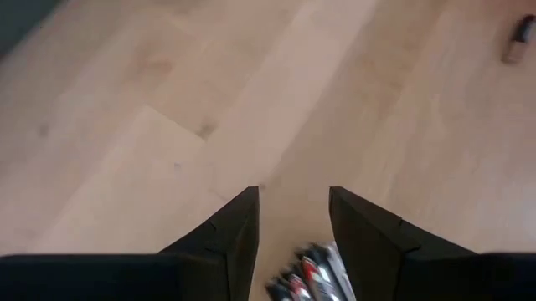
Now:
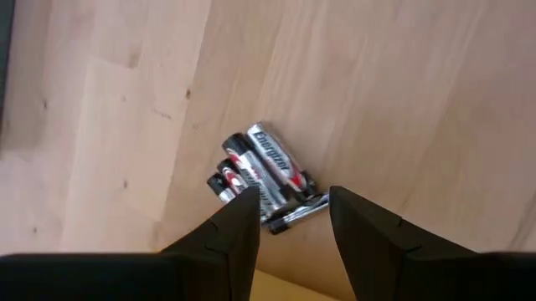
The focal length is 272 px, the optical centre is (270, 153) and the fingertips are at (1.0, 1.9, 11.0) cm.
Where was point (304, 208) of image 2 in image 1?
out of view
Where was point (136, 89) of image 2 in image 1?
[198, 160]
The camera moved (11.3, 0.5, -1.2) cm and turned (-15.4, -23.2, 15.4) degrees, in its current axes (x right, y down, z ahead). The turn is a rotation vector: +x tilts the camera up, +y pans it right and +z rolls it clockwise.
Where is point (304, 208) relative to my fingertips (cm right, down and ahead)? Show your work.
Same point in image 1: out of view, so can't triangulate
Estimated depth: about 14.7 cm
Right of the camera = (x - centre x) * depth / focal length = (304 - 270) * 14.7 / 272 = 1.8 cm
Down from the camera = (y - centre y) * depth / focal length = (208 - 153) * 14.7 / 272 = 3.0 cm
Offset = (right, down, depth) - fingertips = (1.8, 3.0, 14.7) - (1.0, 1.9, 11.0) = (0.8, 1.1, 3.7) cm
Between the fingers? no
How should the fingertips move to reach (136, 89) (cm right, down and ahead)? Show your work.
Same point in image 1: (198, 160)
Lens distortion: small
With the camera's turn undone = (198, 160) rotated by (15.4, 23.2, -15.4) degrees = (303, 90)
Shift in x = 303 - 136 = 167 px
Pixels from centre = 303 - 270 = 33 px
Depth = (focal length * move right - pixels from centre * move ahead) / shift = (272 * 11.3 - 33 * (-1.2)) / 167 = (3073.6 - (-39.6)) / 167 = 3113.2 / 167 = 18.6 cm
Right of the camera = (x - centre x) * depth / focal length = (136 - 270) * 18.6 / 272 = -9.2 cm
Down from the camera = (y - centre y) * depth / focal length = (89 - 153) * 18.6 / 272 = -4.4 cm
Offset = (right, down, depth) - fingertips = (-9.2, -4.4, 18.6) - (1.0, 1.9, 11.0) = (-10.2, -6.3, 7.6) cm
Between the fingers? no
